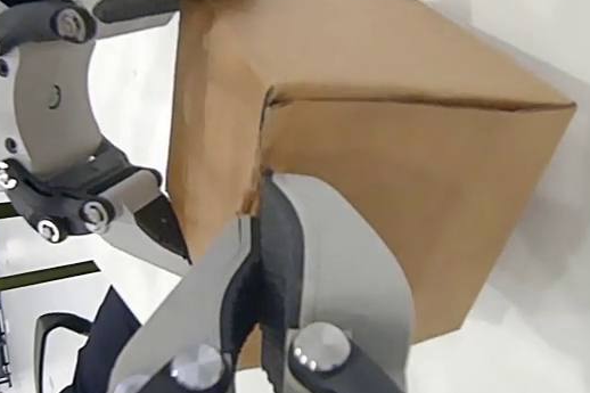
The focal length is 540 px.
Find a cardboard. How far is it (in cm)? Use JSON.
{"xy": [379, 97], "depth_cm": 12.1}
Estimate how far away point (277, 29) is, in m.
0.143
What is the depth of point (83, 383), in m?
0.809
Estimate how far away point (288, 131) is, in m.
0.116
